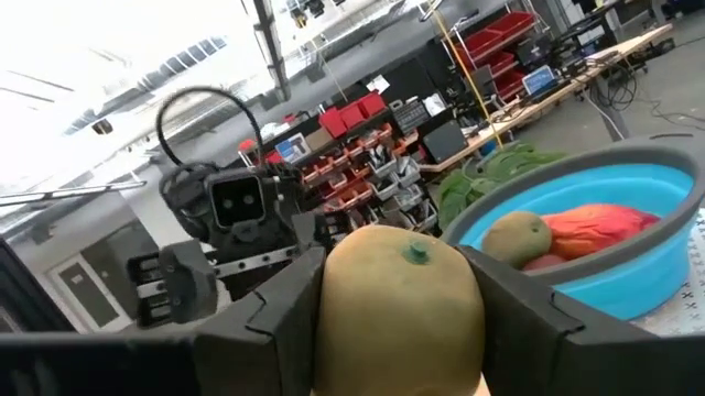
1. What is the distance between the camera and the olive-brown oval fruit at column 402, row 296?
Roughly 0.3 ft.
2. Estimate depth: the surface at column 689, row 169.
About 0.8 ft.
3. What's the range from the camera to the surface at column 468, row 150?
The surface at column 468, row 150 sits about 7.3 ft away.
4. Is the surface at column 468, row 227 set back farther from the camera than the surface at column 528, row 106? True or false?
False
5. What's the as-the-crow-flies distance from the surface at column 442, row 44 to the olive-brown oval fruit at column 402, row 296?
It comes to 16.9 ft.
6. I'd like the distance from the camera to the surface at column 442, row 44.
It's roughly 15.3 ft from the lens.
7. The surface at column 94, row 43 is how far from the camera?
Roughly 9.0 ft from the viewpoint.
8. i need the depth for the surface at column 496, row 43
About 14.7 ft.
